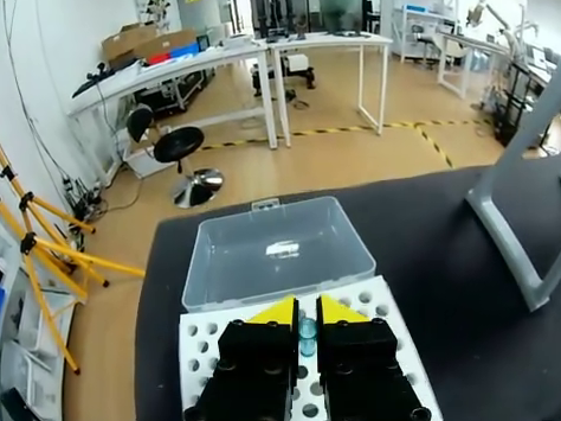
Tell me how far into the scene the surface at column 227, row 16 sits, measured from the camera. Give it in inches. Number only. 157.3
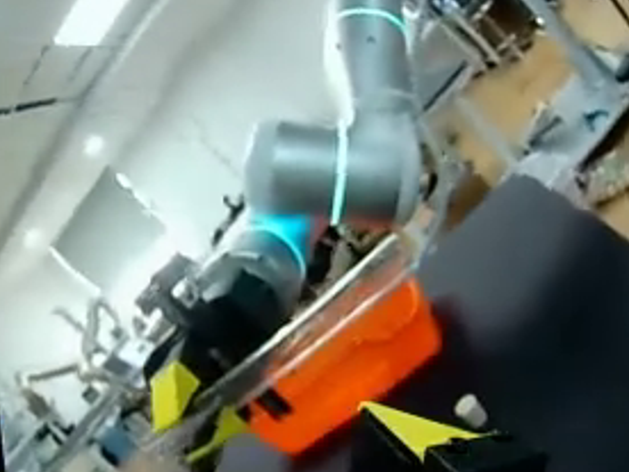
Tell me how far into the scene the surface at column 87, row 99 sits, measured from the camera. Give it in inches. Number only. 146.2
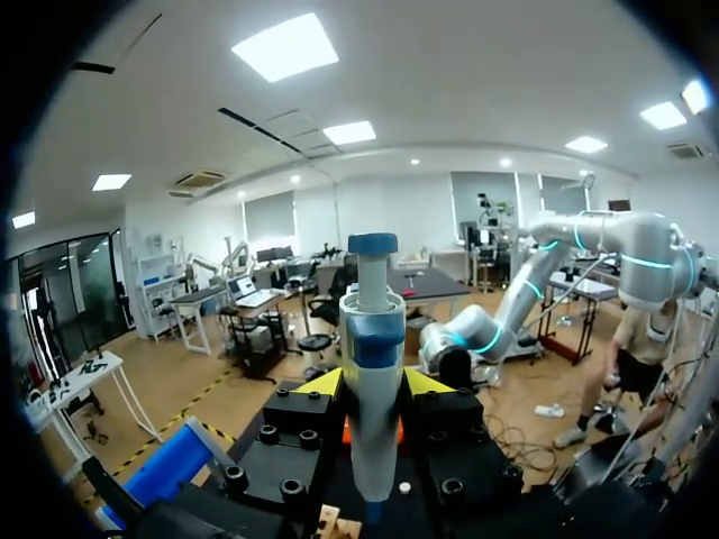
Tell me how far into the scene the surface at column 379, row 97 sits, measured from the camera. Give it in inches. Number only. 72.3
